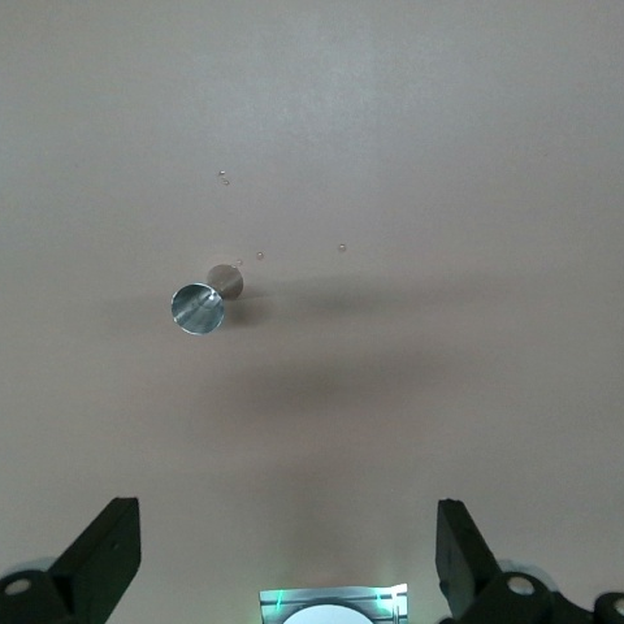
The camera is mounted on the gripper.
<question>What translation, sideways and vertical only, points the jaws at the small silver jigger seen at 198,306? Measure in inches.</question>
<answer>left: 4.1 and up: 1.8</answer>
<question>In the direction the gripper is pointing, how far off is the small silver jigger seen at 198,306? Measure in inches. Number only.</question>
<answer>11.7</answer>
